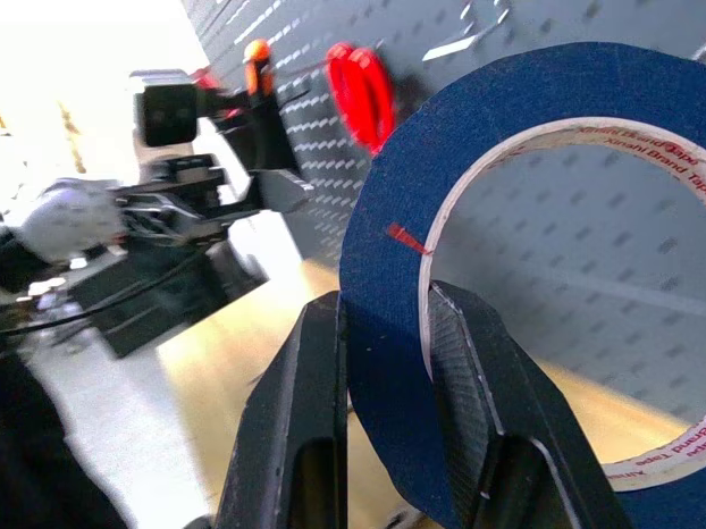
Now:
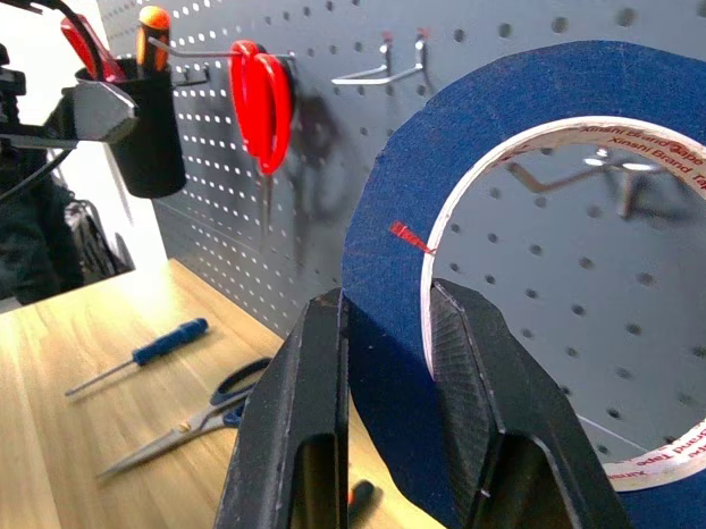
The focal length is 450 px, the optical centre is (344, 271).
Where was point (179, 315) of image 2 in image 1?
hidden
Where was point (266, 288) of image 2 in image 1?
hidden
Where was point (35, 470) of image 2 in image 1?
hidden
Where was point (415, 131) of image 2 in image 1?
moved
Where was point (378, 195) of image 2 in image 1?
moved
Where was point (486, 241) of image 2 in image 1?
[605, 166]
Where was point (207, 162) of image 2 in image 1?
[320, 165]
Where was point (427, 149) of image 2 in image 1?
moved
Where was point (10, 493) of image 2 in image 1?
[226, 463]
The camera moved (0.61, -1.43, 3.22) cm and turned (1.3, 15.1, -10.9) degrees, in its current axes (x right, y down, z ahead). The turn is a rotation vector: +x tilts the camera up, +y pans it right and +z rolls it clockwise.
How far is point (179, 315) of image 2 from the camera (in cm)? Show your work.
Match in image 1: hidden, so can't triangulate
Depth ≈ 57.6 cm
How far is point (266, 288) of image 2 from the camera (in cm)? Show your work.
Match in image 1: hidden, so can't triangulate
Depth ≈ 50.9 cm
